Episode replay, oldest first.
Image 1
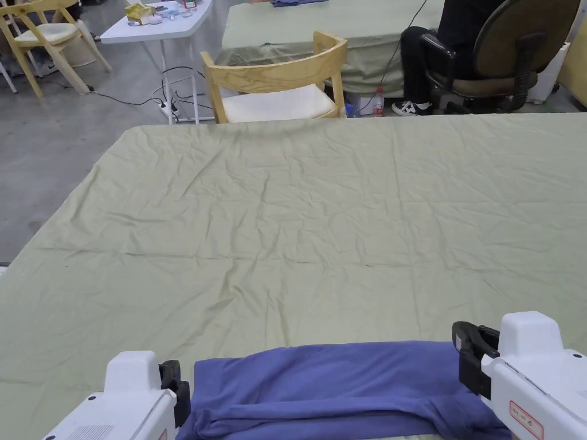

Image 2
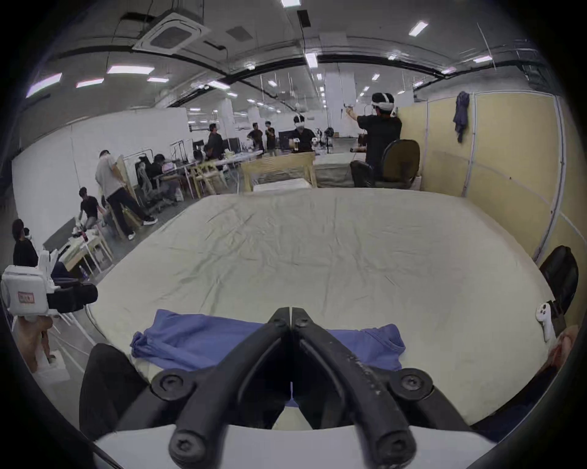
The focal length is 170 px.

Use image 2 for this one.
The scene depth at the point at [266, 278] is 457 mm.
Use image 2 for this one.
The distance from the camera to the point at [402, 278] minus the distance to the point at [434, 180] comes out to -1232 mm.
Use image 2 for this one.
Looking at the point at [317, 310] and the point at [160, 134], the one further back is the point at [160, 134].
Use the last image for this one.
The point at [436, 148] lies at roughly 1451 mm from the camera.
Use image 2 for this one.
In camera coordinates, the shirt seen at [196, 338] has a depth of 291 mm.
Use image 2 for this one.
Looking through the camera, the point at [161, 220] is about 2454 mm away.
